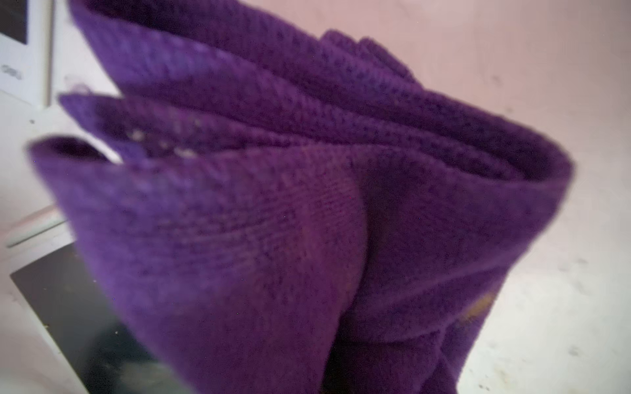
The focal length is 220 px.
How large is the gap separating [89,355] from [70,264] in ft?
0.21

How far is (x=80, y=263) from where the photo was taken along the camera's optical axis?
5.44 inches

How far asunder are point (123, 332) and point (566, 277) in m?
0.25

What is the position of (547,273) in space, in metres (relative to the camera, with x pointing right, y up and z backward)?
(0.112, -0.033, -0.102)

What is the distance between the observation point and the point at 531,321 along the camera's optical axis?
0.352 ft

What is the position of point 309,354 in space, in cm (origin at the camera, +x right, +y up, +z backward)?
(0.1, -4.7, -7.1)

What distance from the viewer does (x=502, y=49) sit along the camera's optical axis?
8.7 centimetres

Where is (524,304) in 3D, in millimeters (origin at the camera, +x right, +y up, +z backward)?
(105, -48, -106)

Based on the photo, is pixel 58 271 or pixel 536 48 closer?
pixel 536 48

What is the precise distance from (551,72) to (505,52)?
0.063ft

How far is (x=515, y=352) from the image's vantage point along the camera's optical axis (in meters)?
0.11

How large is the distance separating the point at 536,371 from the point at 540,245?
0.06m

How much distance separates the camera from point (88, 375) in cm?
15.7

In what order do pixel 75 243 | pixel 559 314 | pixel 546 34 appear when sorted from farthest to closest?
1. pixel 75 243
2. pixel 559 314
3. pixel 546 34

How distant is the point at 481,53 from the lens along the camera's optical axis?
8.8cm

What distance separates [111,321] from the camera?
14.4 cm

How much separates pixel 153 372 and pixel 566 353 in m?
0.24

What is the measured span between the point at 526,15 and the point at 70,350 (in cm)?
30.7

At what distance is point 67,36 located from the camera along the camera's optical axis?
0.360 ft

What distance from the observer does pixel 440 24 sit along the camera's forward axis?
88 mm

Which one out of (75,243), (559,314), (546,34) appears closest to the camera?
(546,34)

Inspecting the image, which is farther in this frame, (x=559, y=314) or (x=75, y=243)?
(x=75, y=243)

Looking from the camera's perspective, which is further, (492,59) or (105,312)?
(105,312)
